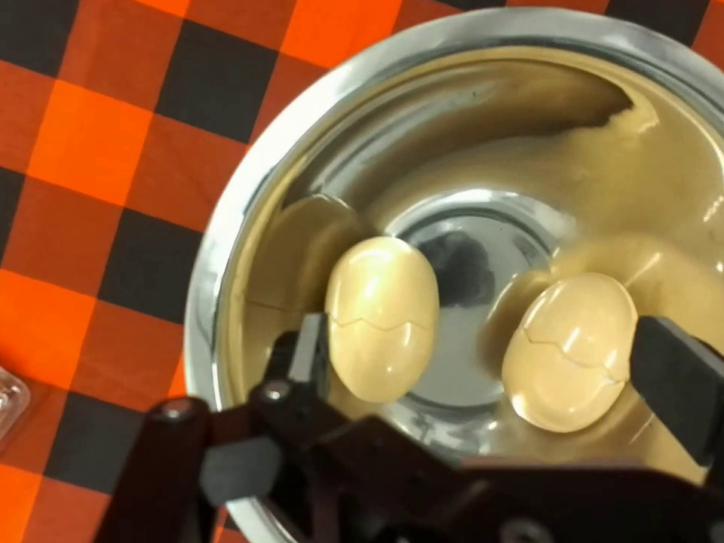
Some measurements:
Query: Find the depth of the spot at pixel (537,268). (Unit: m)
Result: 0.237 metres
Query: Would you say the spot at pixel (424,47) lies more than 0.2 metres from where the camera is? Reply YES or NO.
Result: NO
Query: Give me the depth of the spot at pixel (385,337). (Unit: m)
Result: 0.201 metres
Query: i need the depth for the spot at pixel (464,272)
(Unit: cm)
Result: 23.7 centimetres
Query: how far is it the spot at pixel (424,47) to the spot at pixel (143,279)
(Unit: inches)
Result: 6.0 inches
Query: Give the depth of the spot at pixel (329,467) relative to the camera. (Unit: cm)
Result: 9.2 centimetres
